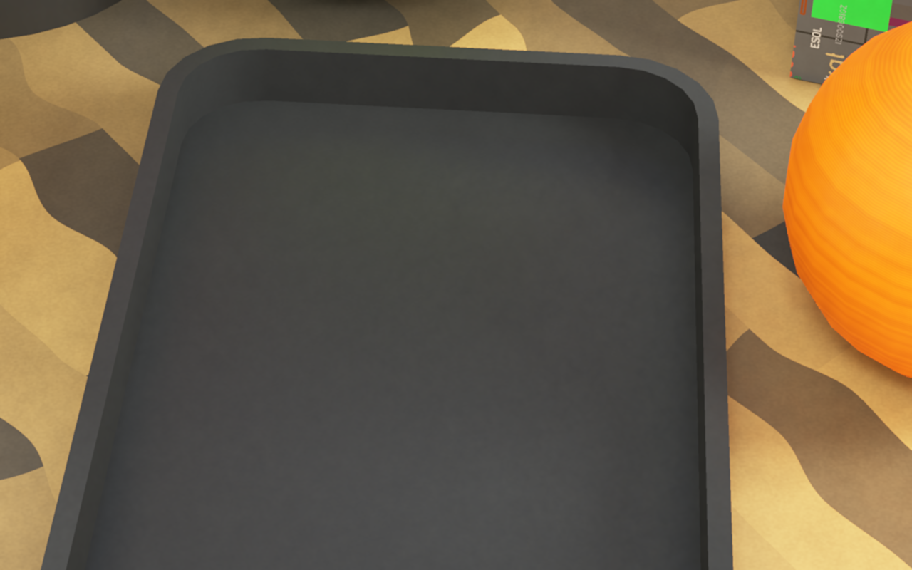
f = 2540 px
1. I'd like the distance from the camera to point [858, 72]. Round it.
Estimated at 47 centimetres.
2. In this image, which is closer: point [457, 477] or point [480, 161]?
That would be point [457, 477].
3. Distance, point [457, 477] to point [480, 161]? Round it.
I'd say 9 centimetres.
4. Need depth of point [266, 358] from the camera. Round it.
Approximately 49 centimetres.
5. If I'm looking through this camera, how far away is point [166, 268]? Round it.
The depth is 50 centimetres.
